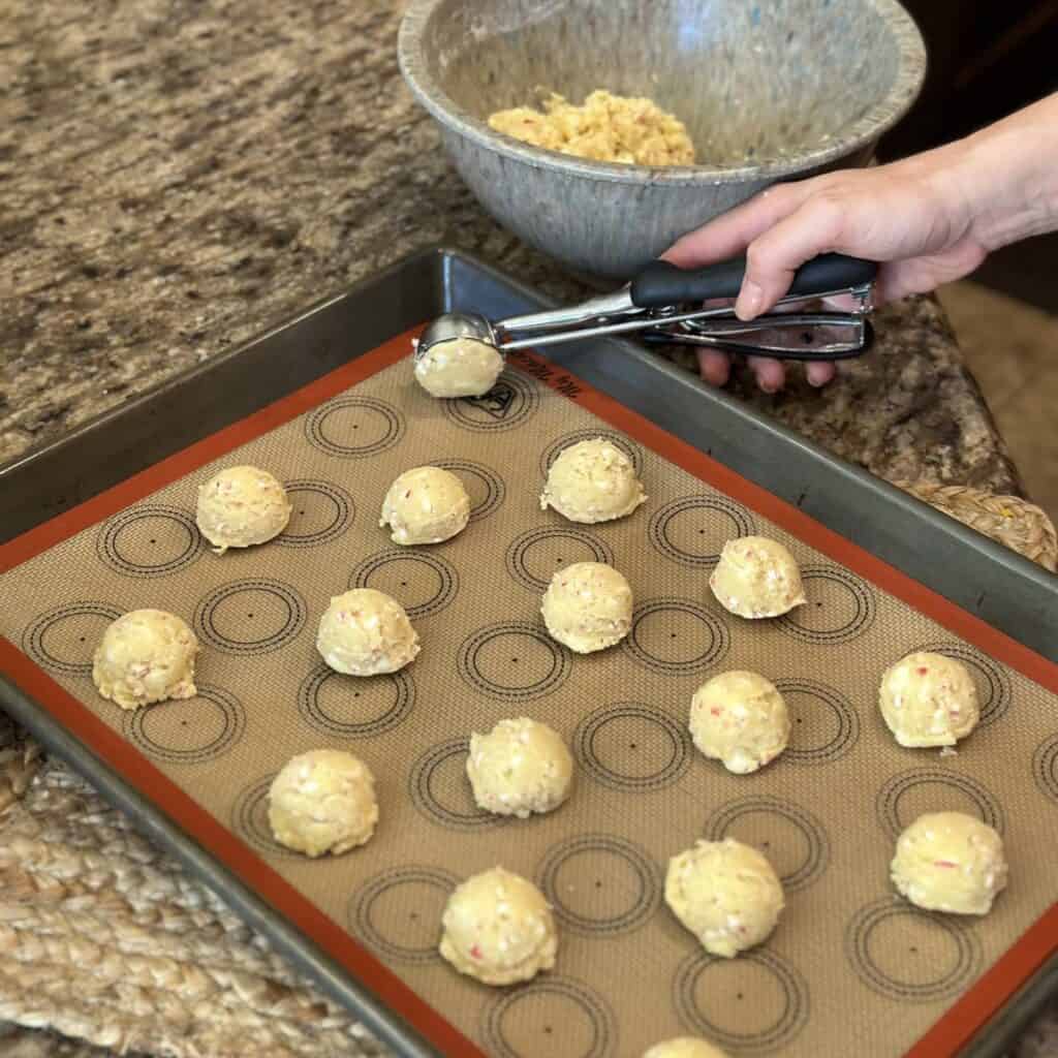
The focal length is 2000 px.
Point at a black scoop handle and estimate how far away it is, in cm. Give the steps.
Location: (733, 275)
Endpoints: (630, 290), (876, 271)
Size in the image = sqrt((876 - 630)^2 + (290 - 271)^2) = 247 px
Physical size: about 10.8 cm
Distance from the camera = focal length * physical size / size in the image = 2000 * 10.8 / 247 = 87.4 cm
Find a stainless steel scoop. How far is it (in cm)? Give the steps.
Location: (691, 323)
Endpoints: (425, 331), (869, 305)
Size in the image = sqrt((869 - 425)^2 + (331 - 305)^2) = 445 px
Physical size: about 20.1 cm
Distance from the camera = focal length * physical size / size in the image = 2000 * 20.1 / 445 = 90.3 cm
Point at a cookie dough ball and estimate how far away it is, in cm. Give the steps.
Location: (498, 929)
Endpoints: (452, 895), (552, 966)
Size in the image = sqrt((552 - 452)^2 + (966 - 895)^2) = 123 px
Physical size: about 4.4 cm
Distance from the camera = focal length * physical size / size in the image = 2000 * 4.4 / 123 = 71.5 cm
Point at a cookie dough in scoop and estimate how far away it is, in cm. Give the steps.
Location: (458, 368)
Endpoints: (414, 373), (502, 363)
Size in the image = sqrt((502 - 414)^2 + (373 - 363)^2) = 89 px
Physical size: about 4.0 cm
Distance from the camera = focal length * physical size / size in the image = 2000 * 4.0 / 89 = 89.9 cm
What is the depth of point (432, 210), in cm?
104.2
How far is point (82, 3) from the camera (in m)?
1.192
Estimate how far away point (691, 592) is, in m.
0.847
